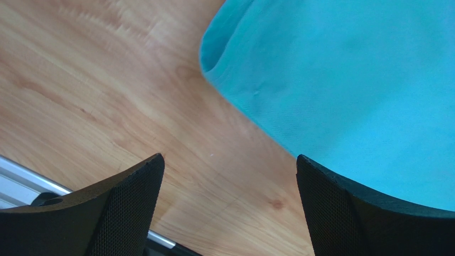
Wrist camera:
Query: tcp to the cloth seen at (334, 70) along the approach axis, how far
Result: About 0.078 m, forward only.
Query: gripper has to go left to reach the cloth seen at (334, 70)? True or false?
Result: false
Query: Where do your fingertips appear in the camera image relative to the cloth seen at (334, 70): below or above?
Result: The fingertips appear below the cloth seen at (334, 70) in the camera image.
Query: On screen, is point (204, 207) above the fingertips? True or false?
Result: False.
